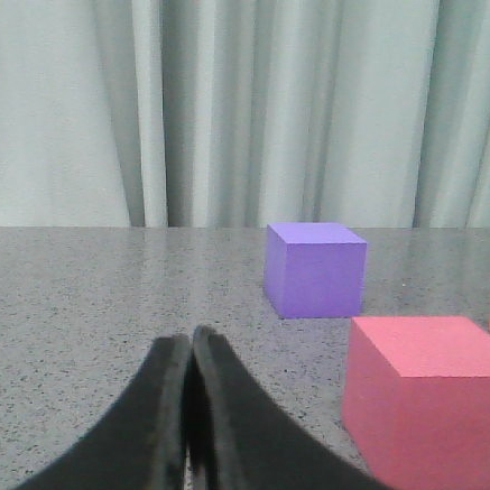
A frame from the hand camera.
[INFO] distant one of the purple cube @ (313, 270), the pink-red cube @ (440, 399): The purple cube
[INFO] the purple cube @ (313, 270) est. width: 3in
